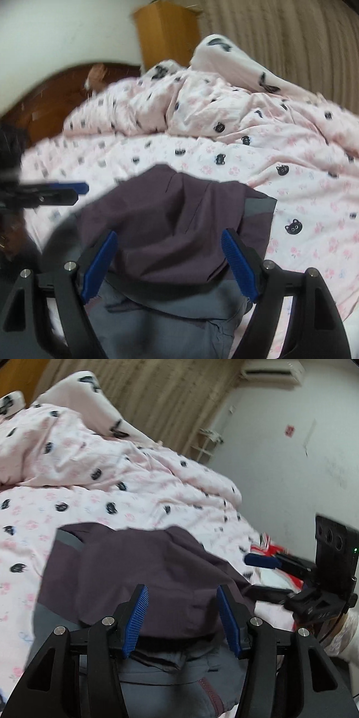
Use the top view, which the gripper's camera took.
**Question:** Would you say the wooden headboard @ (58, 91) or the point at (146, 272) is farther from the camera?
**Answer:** The wooden headboard @ (58, 91)

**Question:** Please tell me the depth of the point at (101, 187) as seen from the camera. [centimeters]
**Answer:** 39.8 cm

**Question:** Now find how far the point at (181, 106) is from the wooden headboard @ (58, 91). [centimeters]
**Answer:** 132.0 cm

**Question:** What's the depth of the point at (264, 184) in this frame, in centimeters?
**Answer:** 32.1 cm

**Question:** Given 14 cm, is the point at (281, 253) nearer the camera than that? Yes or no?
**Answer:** No

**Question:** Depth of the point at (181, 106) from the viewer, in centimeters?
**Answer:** 50.3 cm

